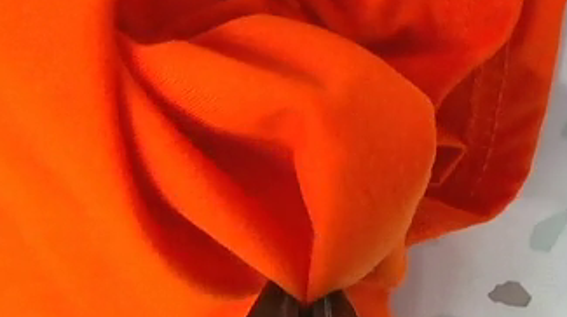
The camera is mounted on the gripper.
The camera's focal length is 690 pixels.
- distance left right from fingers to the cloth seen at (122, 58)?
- Looks like 41 millimeters to the left.
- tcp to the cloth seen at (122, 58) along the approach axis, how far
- 40 millimeters ahead.
